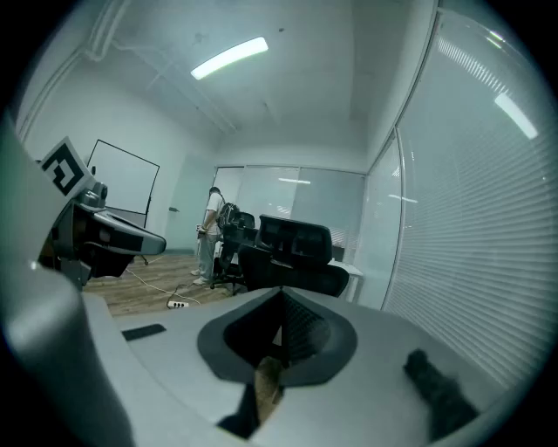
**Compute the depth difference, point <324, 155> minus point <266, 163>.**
About -1.2 ft.

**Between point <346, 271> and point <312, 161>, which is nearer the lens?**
Point <346, 271>.

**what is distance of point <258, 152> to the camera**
About 9.6 ft.

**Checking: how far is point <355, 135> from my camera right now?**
About 7.5 ft.

